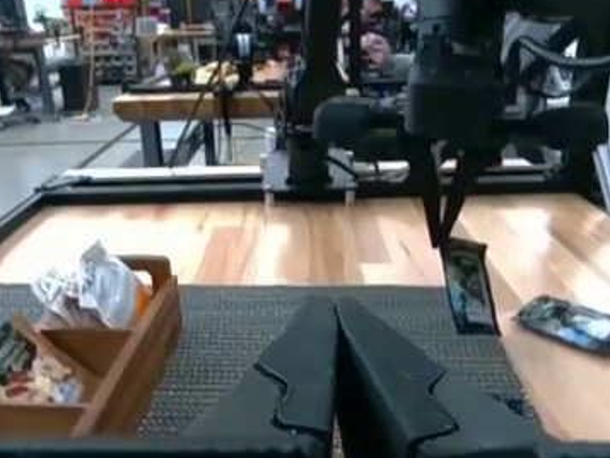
Query: Point (x=24, y=279) is how far from the camera? Round it. Tell me briefly.
Result: The image puts point (x=24, y=279) at a depth of 55 cm.
Query: What's the camera's distance to point (x=195, y=238)? Round it. Tell me briefly.
Result: The camera is separated from point (x=195, y=238) by 65 cm.
Query: Kindly provide the distance between point (x=120, y=289) and point (x=287, y=294). Round it. Tell me briefly.
Result: The distance of point (x=120, y=289) from point (x=287, y=294) is about 17 cm.
Query: How far does the camera sit from point (x=120, y=289)? Round it. Tell me briefly.
Result: Measured from the camera, point (x=120, y=289) is 39 cm away.
Query: Depth estimate for point (x=378, y=170), please. Round it. Tell me briefly.
Result: The z-distance from the camera to point (x=378, y=170) is 79 cm.
Query: Given point (x=274, y=193) and point (x=287, y=294), return the one closer to the camera. Answer in a sentence.
Result: Measured from the camera, the closer of point (x=274, y=193) and point (x=287, y=294) is point (x=287, y=294).
Query: distance from camera to point (x=277, y=400)? Round it. Tell me briefly.
Result: Point (x=277, y=400) is at a depth of 6 cm.
